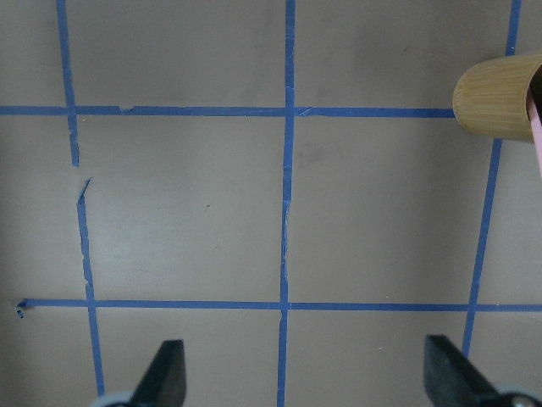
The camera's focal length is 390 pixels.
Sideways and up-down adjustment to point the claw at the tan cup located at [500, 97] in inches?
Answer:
7.4 inches right and 5.1 inches up
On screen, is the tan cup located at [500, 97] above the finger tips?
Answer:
yes
